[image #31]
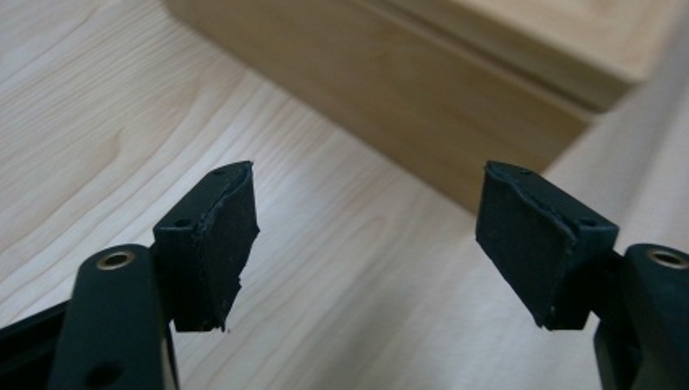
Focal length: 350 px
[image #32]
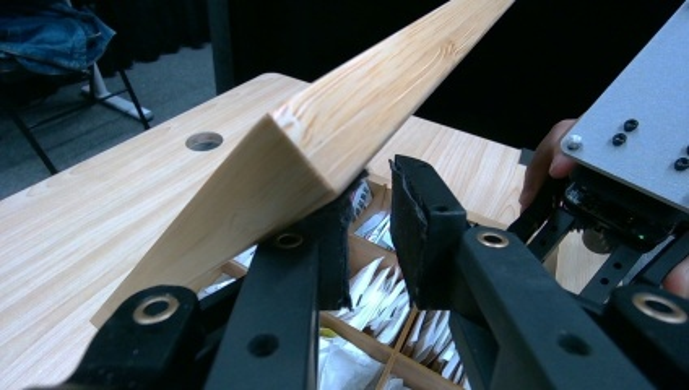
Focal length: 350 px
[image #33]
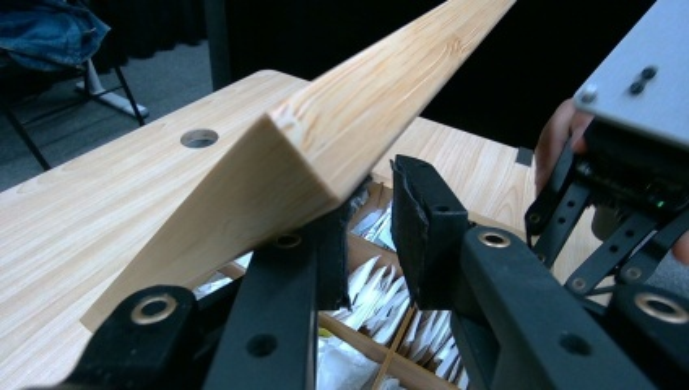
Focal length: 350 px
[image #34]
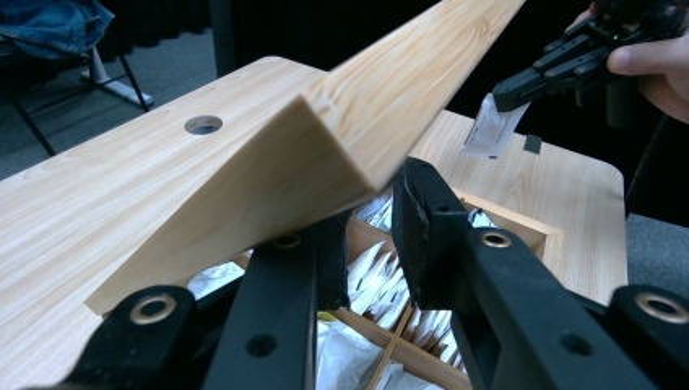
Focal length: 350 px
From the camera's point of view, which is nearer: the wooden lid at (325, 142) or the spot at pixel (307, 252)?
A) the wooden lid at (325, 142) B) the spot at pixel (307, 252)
A
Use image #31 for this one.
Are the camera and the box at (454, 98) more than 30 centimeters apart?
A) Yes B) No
B
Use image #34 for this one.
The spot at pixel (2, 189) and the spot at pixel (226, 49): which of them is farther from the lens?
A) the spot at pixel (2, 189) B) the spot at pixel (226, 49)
B
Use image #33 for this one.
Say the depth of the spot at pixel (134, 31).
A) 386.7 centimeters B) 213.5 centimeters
B
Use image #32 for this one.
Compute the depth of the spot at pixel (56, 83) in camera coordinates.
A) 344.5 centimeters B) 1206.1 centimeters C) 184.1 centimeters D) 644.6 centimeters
C
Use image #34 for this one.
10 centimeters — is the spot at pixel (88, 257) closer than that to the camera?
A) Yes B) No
B
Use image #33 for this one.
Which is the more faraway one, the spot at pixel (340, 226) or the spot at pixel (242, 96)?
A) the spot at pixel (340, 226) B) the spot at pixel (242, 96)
B
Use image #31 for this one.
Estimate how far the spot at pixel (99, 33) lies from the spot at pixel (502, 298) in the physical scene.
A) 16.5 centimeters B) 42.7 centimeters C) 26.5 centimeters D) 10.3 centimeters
C
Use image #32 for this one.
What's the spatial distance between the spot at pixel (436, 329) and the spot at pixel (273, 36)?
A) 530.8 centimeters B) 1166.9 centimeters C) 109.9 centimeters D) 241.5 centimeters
C
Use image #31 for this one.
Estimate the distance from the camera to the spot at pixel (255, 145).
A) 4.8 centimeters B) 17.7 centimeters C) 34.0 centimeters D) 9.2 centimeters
B
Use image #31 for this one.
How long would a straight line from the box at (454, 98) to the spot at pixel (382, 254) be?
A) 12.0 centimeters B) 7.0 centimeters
B
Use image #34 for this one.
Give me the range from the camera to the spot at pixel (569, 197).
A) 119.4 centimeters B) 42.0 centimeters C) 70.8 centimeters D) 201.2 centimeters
B
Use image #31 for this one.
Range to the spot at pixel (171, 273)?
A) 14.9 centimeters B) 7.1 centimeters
B
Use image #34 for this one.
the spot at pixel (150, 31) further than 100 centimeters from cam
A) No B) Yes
B
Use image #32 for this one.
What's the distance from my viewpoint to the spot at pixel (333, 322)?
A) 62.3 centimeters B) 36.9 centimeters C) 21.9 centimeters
C
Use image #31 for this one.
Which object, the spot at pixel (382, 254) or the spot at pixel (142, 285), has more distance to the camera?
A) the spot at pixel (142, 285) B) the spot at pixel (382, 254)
B
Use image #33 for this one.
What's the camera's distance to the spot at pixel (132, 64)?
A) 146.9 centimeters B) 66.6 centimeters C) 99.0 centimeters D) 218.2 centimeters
D
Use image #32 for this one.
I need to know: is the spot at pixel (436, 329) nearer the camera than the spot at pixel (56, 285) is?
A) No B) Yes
B
